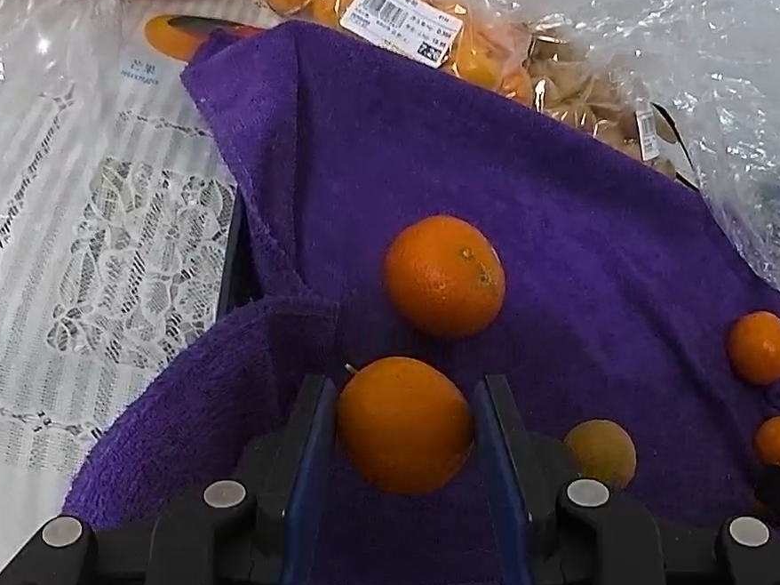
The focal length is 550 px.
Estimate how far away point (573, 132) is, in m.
0.262
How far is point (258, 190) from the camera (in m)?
0.149
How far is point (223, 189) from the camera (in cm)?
18.9
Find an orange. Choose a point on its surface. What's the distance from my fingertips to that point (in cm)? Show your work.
Where the fingertips would meet: at (403, 392), depth ≈ 13.1 cm
Orange: at (444, 277), depth ≈ 16.8 cm
Forward = object depth - fingertip depth = 16.8 - 13.1 = 3.7 cm
Right of the fingertips ≈ 1.3 cm
Down from the fingertips ≈ -2.6 cm
Straight-line distance = √(forward² + right² + down²) = √(3.7² + 1.3² + (-2.6)²) = 4.7 cm
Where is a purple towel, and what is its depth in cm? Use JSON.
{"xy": [346, 141], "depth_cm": 21.8}
